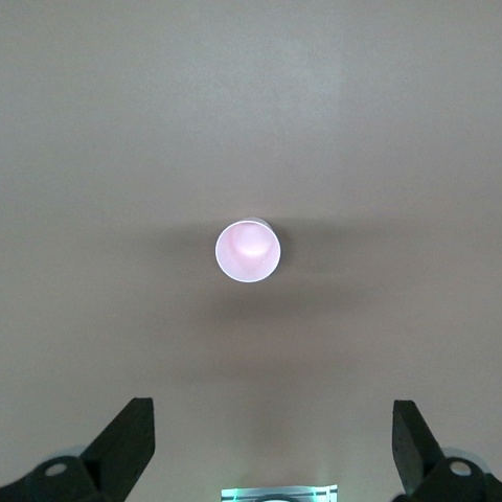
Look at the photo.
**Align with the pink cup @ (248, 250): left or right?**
Left.

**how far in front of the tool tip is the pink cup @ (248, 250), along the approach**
Approx. 395 mm.

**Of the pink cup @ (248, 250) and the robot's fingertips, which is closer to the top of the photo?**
The pink cup @ (248, 250).

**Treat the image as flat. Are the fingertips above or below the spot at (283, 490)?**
Above.

